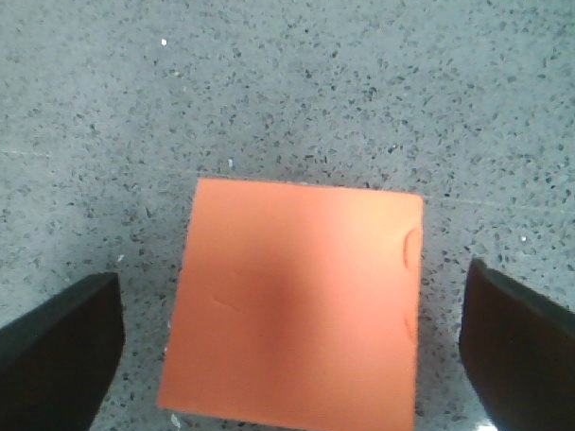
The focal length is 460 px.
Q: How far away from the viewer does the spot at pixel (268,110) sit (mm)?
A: roughly 196 mm
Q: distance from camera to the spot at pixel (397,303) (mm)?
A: roughly 113 mm
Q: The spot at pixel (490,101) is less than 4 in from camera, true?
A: nope
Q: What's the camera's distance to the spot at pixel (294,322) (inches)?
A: roughly 5 in
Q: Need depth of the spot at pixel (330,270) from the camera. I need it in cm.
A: roughly 12 cm
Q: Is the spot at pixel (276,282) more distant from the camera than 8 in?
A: nope
